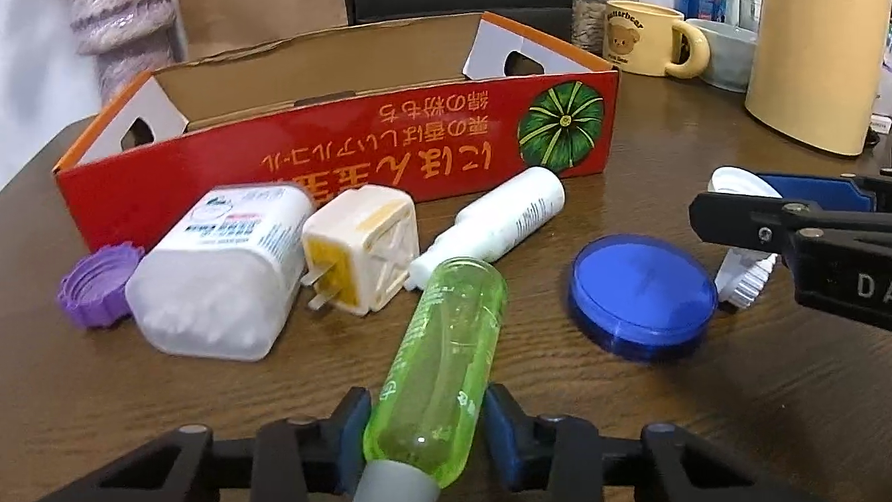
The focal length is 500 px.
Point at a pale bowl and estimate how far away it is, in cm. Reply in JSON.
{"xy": [724, 53], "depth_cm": 44.1}
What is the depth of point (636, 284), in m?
0.198
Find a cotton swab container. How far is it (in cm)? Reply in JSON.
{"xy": [220, 272], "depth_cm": 18.1}
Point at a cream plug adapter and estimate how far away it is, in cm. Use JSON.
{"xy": [359, 245], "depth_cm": 19.3}
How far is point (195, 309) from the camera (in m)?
0.183
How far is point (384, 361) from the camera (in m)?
0.195
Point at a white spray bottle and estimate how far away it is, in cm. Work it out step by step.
Position in the image: (499, 225)
Endpoints: (463, 207), (499, 258)
Size in pixels = sqrt((499 - 463)^2 + (258 - 207)^2) = 62 px
Actual size ≈ 2.9 cm
Depth = focal length * actual size / size in pixels = 500 * 2.9 / 62 = 23.4 cm
